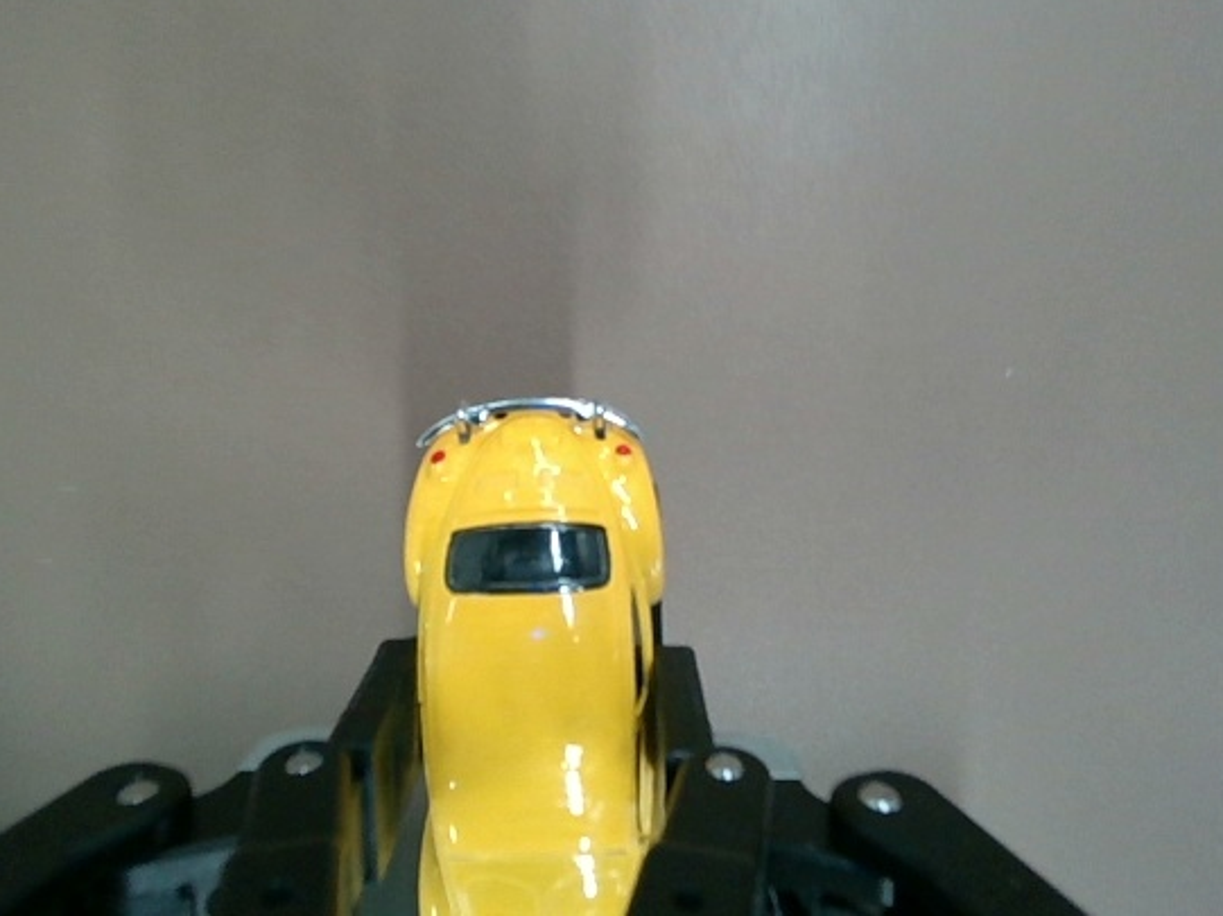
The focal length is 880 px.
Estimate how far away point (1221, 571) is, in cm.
25.9
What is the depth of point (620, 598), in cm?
14.0
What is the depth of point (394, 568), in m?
0.26
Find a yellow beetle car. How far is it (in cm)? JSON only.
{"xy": [532, 541], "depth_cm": 14.1}
